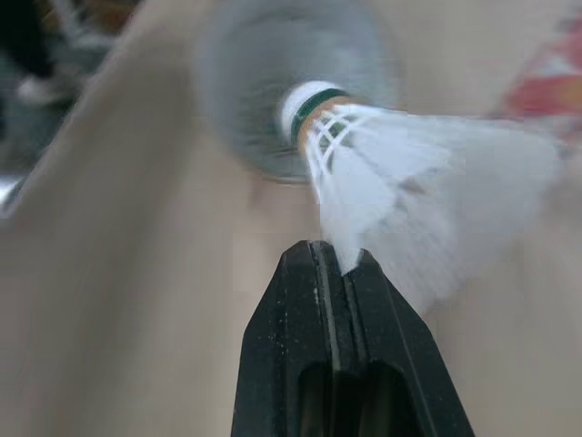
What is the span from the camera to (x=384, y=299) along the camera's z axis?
65 mm

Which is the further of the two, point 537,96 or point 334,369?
point 537,96

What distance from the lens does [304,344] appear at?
0.06 meters

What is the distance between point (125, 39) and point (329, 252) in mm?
305

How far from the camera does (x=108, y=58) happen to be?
281mm

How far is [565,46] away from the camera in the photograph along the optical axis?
21.8cm

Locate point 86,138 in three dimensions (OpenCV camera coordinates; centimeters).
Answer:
(-13.8, -5.4, 23.8)

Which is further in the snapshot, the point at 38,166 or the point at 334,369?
the point at 38,166

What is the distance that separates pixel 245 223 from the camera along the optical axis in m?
0.22

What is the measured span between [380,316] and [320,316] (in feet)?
0.03

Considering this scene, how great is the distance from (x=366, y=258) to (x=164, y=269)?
0.15m

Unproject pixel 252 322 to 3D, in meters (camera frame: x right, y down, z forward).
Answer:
(-0.007, 0.019, 0.064)

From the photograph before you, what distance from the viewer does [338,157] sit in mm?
92

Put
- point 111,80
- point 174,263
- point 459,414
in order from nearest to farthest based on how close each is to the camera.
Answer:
point 459,414 → point 174,263 → point 111,80

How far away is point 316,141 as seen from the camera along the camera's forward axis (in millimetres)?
102

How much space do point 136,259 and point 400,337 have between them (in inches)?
6.93

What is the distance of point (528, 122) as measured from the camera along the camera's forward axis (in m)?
0.25

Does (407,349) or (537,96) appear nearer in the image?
(407,349)

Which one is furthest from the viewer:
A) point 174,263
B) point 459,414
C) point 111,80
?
point 111,80

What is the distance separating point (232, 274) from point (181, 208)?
0.177 ft

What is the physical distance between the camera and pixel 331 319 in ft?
0.20

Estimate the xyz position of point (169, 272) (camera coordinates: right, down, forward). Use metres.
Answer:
(-0.069, 0.030, 0.199)
